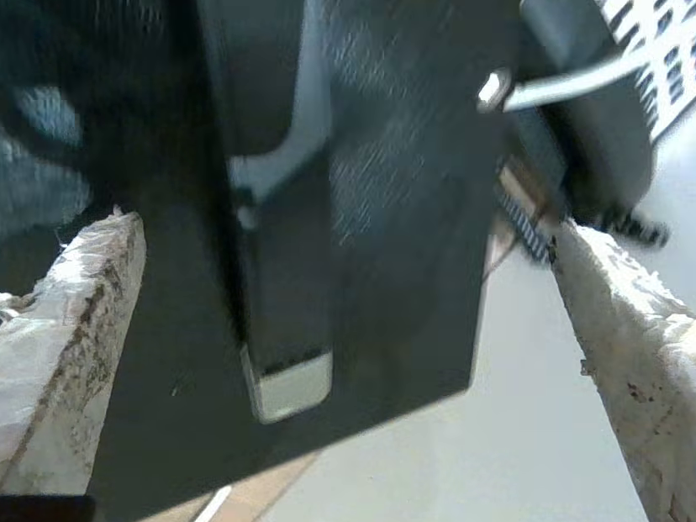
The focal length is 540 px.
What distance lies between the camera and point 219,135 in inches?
5.56

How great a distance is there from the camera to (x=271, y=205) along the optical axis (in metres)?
0.153

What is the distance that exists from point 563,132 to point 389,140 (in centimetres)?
23.4

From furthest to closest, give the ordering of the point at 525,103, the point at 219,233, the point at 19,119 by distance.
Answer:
the point at 525,103 → the point at 219,233 → the point at 19,119

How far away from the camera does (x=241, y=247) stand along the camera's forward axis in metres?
0.158

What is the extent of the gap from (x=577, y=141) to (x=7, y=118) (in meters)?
0.333

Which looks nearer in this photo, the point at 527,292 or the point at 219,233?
the point at 219,233

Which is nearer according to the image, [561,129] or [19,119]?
[19,119]

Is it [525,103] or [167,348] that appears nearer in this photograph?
[167,348]

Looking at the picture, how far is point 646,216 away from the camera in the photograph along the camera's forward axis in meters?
0.392

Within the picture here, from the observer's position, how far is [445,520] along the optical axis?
381mm

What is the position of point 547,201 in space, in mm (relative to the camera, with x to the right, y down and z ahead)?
(144, -43, 404)

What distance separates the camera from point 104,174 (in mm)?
136

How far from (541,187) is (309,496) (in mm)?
303

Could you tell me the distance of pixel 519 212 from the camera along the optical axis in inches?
16.12

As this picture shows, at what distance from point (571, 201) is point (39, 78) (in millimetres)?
373

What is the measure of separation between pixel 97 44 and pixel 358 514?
0.388 metres

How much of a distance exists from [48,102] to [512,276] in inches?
14.67

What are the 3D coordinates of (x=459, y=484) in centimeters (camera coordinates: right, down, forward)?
(7.8, 15.8, 38.6)

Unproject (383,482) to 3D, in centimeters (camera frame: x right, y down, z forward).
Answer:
(2.7, 17.0, 41.6)

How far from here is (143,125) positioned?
0.135 meters

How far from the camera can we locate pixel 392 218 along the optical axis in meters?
0.181

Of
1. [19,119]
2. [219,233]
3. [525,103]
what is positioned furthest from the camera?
[525,103]
